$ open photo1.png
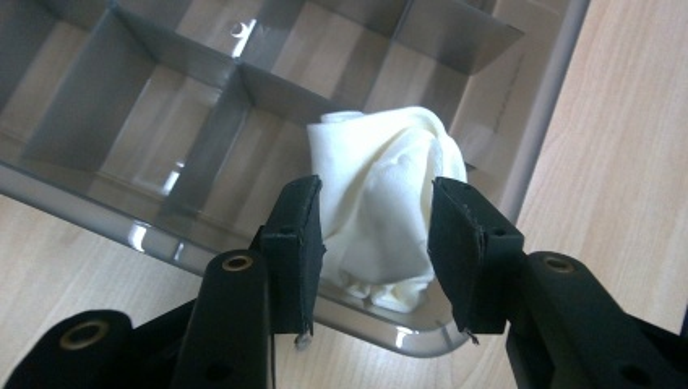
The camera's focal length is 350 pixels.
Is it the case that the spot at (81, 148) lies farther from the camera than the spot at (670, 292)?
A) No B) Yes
A
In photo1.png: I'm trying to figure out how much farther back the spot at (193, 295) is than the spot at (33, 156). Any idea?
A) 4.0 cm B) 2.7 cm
A
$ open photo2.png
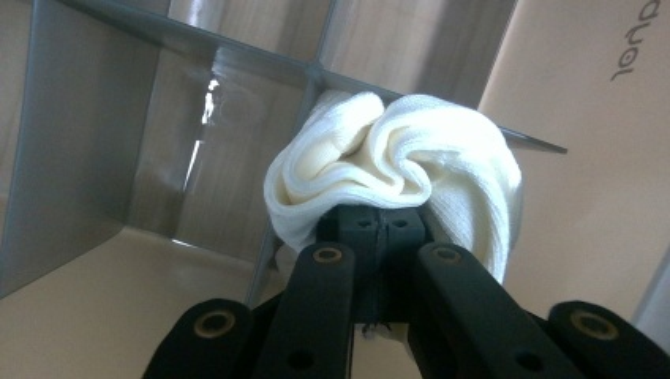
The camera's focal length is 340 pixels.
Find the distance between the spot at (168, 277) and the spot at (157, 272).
0.4 cm.
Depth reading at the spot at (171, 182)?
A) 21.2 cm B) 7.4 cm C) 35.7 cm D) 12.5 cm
D
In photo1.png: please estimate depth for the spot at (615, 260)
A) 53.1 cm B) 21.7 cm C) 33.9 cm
B
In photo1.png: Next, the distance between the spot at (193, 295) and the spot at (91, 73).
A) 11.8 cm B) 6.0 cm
A
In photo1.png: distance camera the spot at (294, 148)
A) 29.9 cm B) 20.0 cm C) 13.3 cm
B
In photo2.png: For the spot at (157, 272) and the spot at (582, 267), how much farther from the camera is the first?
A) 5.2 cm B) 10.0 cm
A
